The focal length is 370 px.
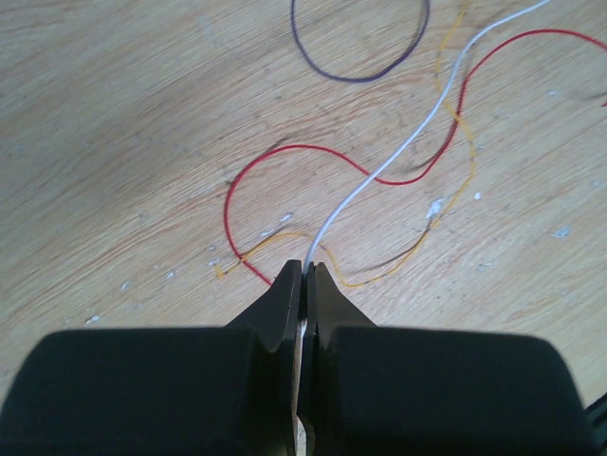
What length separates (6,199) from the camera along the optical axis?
0.658 feet

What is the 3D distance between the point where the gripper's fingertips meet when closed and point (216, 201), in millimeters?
97

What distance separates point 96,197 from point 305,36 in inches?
6.07

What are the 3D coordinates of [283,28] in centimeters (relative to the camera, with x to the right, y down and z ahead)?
(-1.2, -11.8, 21.7)

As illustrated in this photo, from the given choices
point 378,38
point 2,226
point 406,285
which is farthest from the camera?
point 406,285

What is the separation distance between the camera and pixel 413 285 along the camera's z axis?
269 millimetres

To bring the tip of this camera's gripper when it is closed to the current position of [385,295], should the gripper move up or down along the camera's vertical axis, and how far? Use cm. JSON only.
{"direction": "down", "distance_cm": 3.0}

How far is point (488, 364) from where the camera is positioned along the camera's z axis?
0.106 feet

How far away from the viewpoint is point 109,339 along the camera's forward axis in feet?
0.11

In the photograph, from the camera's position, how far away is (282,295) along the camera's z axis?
0.10 meters

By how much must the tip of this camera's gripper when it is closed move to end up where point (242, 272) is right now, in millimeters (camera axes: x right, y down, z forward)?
(-33, 10, 89)

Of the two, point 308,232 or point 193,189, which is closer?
point 193,189

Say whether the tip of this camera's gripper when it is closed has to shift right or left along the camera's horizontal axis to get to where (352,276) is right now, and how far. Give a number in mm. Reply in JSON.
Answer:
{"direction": "right", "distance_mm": 39}

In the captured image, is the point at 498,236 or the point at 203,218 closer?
the point at 203,218

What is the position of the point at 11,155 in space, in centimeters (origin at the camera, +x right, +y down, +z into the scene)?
(-15.7, -4.0, 19.8)

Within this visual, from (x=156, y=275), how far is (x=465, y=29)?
0.832 feet

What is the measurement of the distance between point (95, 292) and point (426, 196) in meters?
0.22

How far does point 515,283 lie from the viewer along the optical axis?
11.42 inches

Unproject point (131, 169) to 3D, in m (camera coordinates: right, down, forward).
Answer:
(-0.099, -0.034, 0.212)

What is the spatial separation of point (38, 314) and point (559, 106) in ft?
1.23

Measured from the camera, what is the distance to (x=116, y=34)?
0.20 m

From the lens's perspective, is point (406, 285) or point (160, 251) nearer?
point (160, 251)

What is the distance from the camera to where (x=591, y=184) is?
289mm

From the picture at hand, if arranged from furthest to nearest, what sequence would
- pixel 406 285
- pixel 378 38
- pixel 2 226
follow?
pixel 406 285 → pixel 378 38 → pixel 2 226

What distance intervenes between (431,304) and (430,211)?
70 mm

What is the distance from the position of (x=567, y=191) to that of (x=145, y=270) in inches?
12.25

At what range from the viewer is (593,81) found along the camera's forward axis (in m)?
0.27
